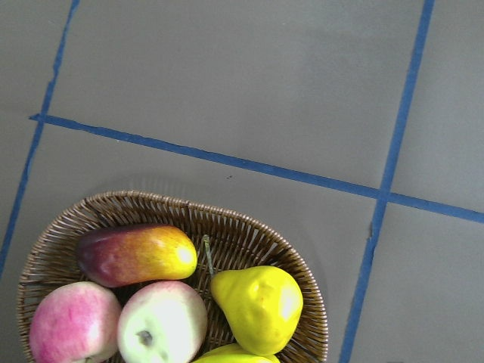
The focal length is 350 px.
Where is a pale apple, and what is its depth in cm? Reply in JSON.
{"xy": [162, 325], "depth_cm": 29.6}
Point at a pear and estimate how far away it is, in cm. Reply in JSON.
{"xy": [259, 298], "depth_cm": 28.6}
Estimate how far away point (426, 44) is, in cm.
35.8
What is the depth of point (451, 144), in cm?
34.8
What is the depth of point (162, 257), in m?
0.32
